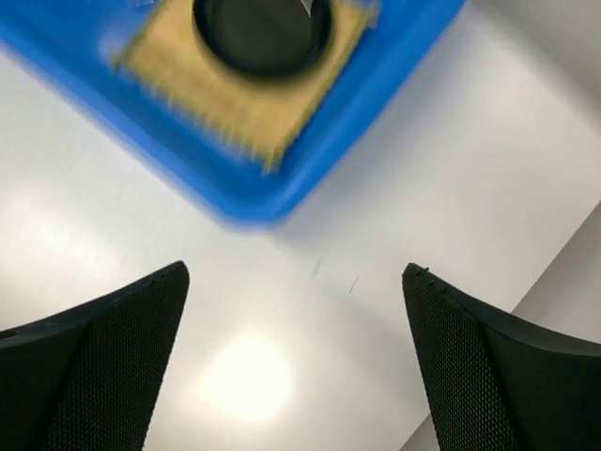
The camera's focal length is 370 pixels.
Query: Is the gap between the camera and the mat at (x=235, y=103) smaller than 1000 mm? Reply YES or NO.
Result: YES.
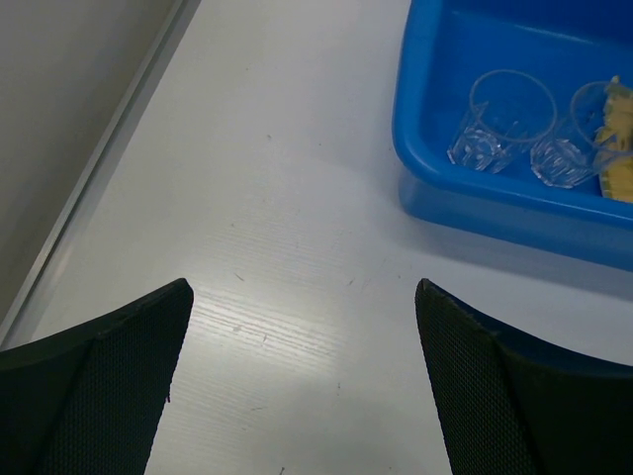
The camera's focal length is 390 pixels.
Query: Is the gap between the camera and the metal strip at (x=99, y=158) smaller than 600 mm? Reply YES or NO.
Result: YES.
